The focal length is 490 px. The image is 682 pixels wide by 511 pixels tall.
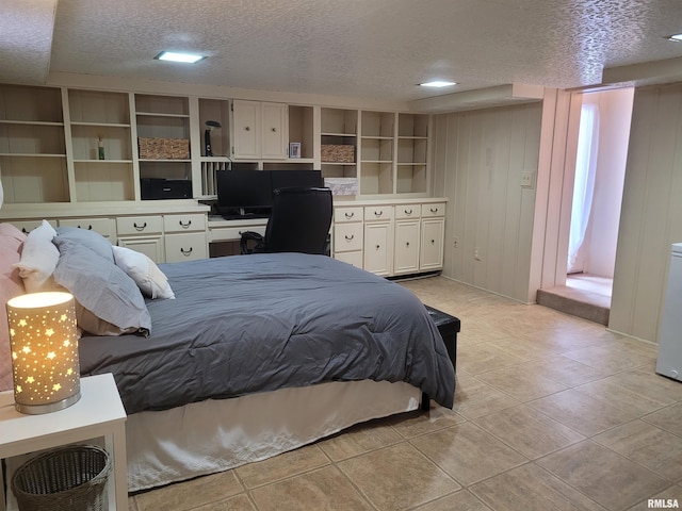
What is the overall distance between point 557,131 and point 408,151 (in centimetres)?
198

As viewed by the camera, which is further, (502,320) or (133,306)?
(502,320)

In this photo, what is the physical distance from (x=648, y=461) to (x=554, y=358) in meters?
1.24

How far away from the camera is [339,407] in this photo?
96.1 inches

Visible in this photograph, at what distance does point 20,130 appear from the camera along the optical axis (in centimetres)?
418

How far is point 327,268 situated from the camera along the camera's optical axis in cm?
313

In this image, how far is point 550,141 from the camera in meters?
4.59

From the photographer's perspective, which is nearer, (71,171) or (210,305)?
(210,305)

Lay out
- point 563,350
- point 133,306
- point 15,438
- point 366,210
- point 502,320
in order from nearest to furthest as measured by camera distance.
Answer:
point 15,438, point 133,306, point 563,350, point 502,320, point 366,210

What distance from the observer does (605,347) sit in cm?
370

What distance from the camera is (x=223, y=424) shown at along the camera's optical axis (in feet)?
7.06

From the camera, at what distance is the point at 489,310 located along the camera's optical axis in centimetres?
463

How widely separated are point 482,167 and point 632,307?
6.90 ft

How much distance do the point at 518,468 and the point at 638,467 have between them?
0.55m

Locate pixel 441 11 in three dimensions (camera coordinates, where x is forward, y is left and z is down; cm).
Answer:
(219, -45, -109)

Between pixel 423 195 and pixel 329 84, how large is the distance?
218cm

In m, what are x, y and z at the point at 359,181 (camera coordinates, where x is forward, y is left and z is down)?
(5.72, -0.22, -0.86)

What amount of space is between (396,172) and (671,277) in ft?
11.4

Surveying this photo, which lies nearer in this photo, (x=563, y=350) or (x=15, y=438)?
(x=15, y=438)

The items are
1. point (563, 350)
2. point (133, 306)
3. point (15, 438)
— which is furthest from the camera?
point (563, 350)

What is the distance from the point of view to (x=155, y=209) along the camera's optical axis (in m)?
4.27

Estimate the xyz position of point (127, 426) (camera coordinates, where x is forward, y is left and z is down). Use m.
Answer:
(1.95, 0.85, 0.68)

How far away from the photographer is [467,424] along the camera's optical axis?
8.55 ft
